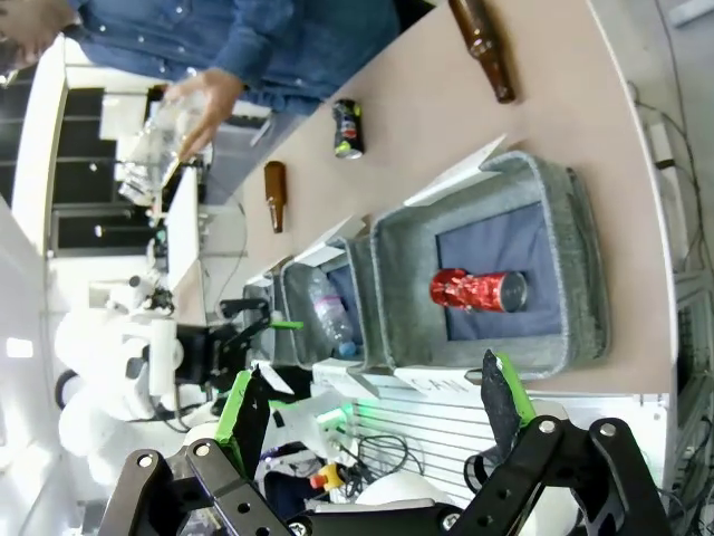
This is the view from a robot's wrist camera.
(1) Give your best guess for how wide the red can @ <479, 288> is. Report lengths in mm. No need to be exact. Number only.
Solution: 43
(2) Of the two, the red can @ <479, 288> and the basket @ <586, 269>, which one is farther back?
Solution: red can
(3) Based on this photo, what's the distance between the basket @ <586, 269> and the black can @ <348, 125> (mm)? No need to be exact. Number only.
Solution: 524
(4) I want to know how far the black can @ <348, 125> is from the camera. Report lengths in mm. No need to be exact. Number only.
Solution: 735
